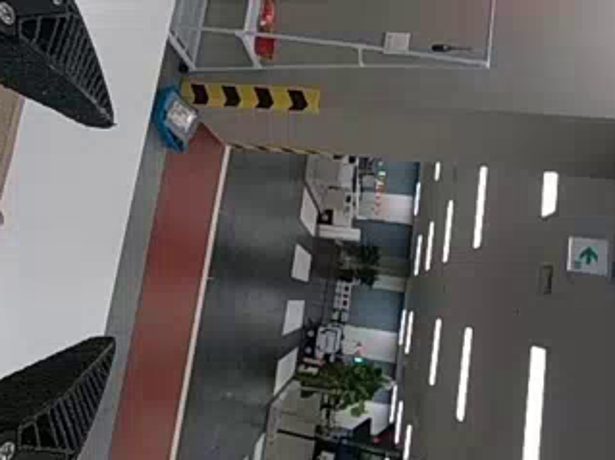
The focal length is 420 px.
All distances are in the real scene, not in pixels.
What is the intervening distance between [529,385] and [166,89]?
3859 mm

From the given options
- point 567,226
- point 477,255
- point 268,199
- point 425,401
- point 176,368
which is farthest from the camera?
point 425,401

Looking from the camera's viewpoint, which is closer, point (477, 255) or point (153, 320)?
point (153, 320)

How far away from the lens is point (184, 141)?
7.264 feet

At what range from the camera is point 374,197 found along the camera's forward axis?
13527 mm

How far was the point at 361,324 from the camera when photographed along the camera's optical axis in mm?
14012

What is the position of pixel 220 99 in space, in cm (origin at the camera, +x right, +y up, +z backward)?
(-49.2, 74.0, -233.1)

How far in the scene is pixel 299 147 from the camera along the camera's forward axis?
9.431 feet

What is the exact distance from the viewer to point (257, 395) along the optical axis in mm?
5215

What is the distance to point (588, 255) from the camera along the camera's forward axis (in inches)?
109.39

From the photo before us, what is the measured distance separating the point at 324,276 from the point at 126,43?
1058.2 cm

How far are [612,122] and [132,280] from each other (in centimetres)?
246.2

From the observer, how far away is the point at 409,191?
13.43m

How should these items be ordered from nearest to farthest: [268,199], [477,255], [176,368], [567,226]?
[176,368]
[567,226]
[268,199]
[477,255]

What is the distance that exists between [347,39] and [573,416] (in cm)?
296.7

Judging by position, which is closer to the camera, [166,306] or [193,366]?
[166,306]

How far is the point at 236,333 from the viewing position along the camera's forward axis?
13.222 ft

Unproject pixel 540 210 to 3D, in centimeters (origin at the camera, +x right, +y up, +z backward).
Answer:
(221.0, 18.4, -411.3)

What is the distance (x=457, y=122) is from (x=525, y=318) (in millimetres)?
2707

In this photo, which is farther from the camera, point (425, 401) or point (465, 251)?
point (425, 401)

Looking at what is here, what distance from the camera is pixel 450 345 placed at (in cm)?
720.8

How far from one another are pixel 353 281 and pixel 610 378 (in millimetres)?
11619

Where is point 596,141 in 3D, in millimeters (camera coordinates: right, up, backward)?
(1478, 455, -2230)
